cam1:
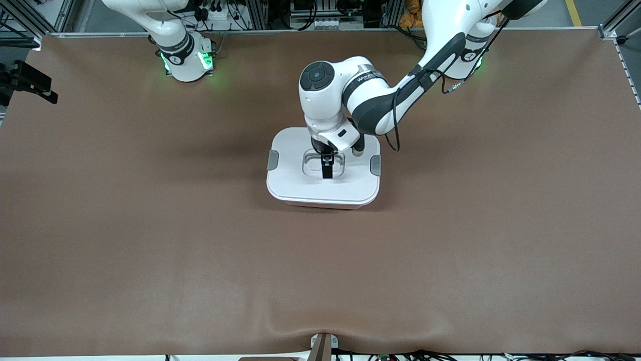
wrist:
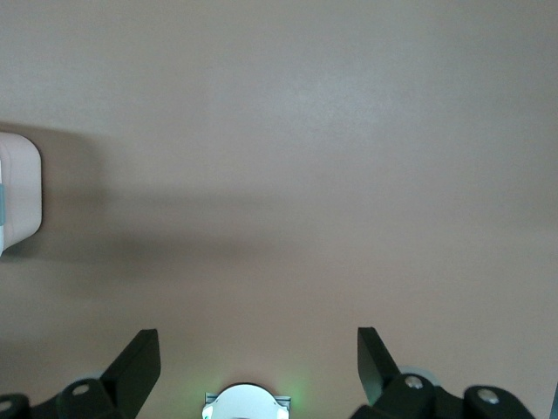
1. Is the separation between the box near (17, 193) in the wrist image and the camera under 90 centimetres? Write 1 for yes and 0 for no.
1
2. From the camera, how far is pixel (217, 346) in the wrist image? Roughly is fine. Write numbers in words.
seventy-one centimetres
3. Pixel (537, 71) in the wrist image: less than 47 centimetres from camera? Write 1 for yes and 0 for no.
0
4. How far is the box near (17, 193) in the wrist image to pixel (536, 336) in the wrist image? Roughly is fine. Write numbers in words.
one hundred three centimetres
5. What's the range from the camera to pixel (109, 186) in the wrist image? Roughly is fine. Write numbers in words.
sixty-four centimetres
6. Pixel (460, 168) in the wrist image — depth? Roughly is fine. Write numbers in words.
sixty-three centimetres
